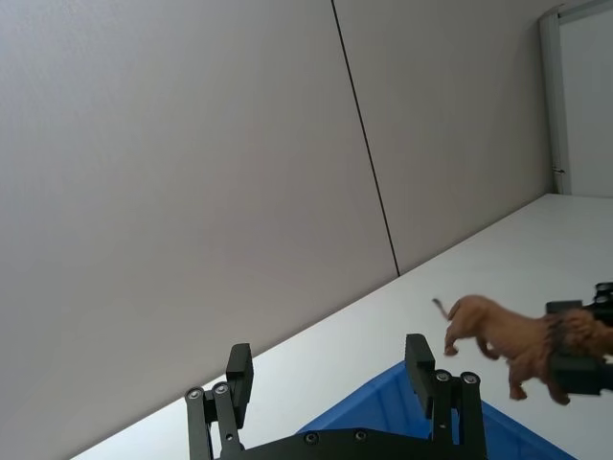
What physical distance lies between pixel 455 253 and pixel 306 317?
0.990 ft

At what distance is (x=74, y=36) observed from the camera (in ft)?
1.383

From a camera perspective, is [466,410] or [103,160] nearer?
[466,410]

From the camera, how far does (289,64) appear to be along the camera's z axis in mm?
539

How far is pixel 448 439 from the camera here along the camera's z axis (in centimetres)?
13.4

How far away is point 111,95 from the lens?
445mm

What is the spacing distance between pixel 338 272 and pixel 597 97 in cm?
56.6

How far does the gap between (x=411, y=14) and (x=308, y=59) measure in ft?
0.673

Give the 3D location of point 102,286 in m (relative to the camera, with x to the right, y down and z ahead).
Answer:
(-0.256, 0.077, 0.466)

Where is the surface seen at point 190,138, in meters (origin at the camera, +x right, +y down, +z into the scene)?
(-0.154, -0.112, 0.492)

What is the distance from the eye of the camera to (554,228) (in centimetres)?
67.5

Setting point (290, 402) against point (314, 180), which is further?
point (314, 180)

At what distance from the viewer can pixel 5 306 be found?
1.387 feet

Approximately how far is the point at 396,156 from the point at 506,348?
0.462 metres

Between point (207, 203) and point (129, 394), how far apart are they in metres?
0.273

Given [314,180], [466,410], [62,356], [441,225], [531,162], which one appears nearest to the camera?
[466,410]

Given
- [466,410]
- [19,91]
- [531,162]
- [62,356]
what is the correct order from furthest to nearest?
[531,162]
[62,356]
[19,91]
[466,410]

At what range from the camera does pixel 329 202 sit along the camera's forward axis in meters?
0.600

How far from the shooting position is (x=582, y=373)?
0.188m

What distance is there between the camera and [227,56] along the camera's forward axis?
0.499 metres

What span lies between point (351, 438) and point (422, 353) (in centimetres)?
5.8

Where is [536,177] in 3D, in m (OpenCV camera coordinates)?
(0.497, -0.101, 0.813)
